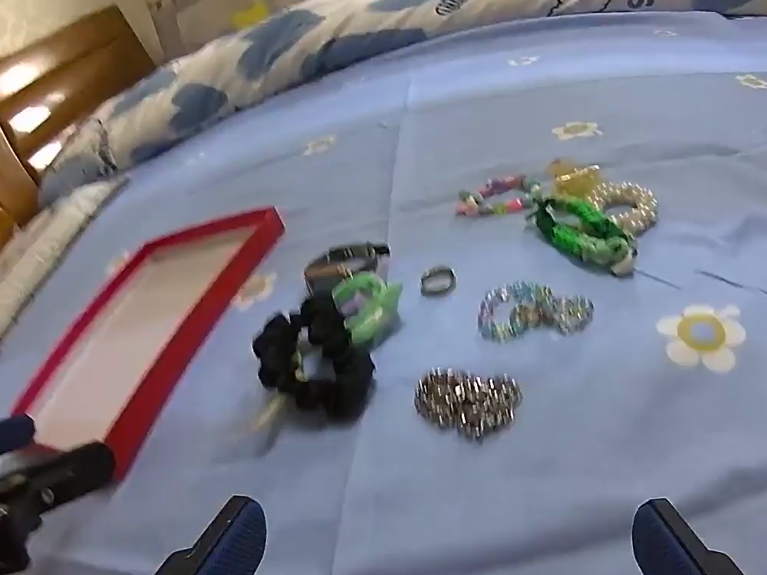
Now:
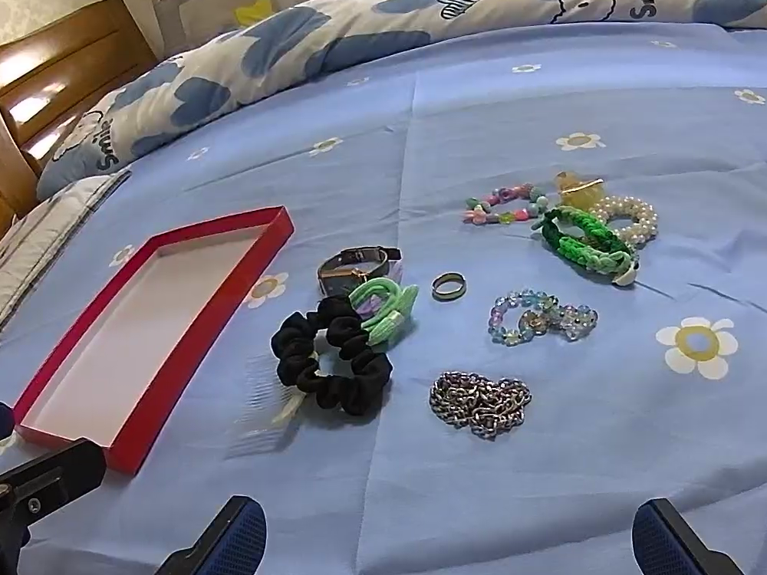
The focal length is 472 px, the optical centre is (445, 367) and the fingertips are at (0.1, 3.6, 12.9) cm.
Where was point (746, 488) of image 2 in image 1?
[758, 490]
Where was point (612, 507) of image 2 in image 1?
[612, 512]
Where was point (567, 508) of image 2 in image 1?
[562, 513]
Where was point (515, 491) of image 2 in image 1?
[504, 495]
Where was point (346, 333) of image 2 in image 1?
[327, 333]
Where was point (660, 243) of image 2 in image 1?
[661, 230]
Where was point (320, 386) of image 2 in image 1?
[300, 388]
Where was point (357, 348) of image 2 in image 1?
[340, 348]
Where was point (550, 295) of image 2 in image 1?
[544, 286]
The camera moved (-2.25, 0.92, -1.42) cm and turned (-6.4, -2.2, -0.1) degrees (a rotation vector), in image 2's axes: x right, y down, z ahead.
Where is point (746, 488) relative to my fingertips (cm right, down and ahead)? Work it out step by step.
In image 1: (758, 490)
Lens distortion: too large to triangulate
Estimated depth ≈ 17.3 cm
Right of the camera ≈ 13.3 cm
Down from the camera ≈ 5.4 cm
From the fingertips = (right, down, depth) - fingertips = (13.3, 5.4, 17.3) - (0.1, 3.6, 12.9) = (13.2, 1.8, 4.4) cm
Between the fingers? no
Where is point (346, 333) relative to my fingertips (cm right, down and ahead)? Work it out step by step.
In image 1: (327, 333)
Lens distortion: too large to triangulate
Estimated depth ≈ 26.8 cm
Right of the camera = (x - centre x) · depth / focal length = (346 - 445) · 26.8 / 472 = -5.6 cm
Down from the camera = (y - centre y) · depth / focal length = (333 - 367) · 26.8 / 472 = -1.9 cm
From the fingertips = (right, down, depth) - fingertips = (-5.6, -1.9, 26.8) - (0.1, 3.6, 12.9) = (-5.7, -5.5, 13.9) cm
Between the fingers? no
